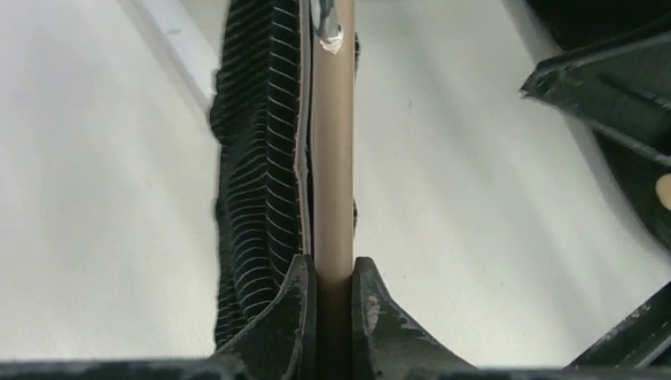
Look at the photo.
- Report the depth value at point (33, 282). Roughly is fine.
- Roughly 35 cm.
- Report the depth value at point (180, 315). Roughly is fine.
- Roughly 38 cm.
- Report the depth value at point (165, 234). Roughly is fine.
- Roughly 39 cm.
- Report the depth value at point (553, 64). Roughly is fine.
- Roughly 26 cm.
- Report the depth value at point (242, 107). Roughly is fine.
- Roughly 18 cm.
- Report the depth value at point (407, 249). Roughly is fine.
- Roughly 46 cm.
- Would point (147, 131) be more than 29 cm from the camera in this shot? Return a boolean.
- True
